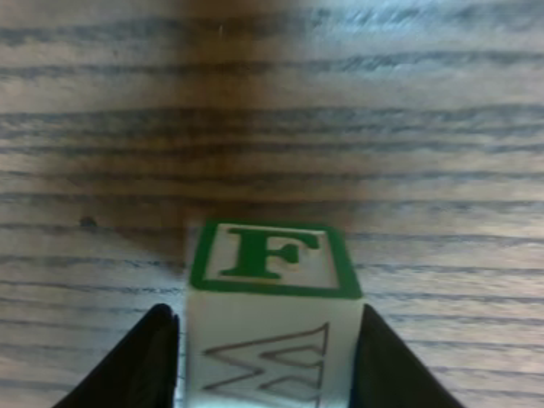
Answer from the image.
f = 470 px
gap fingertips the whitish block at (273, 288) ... 0.02 m.
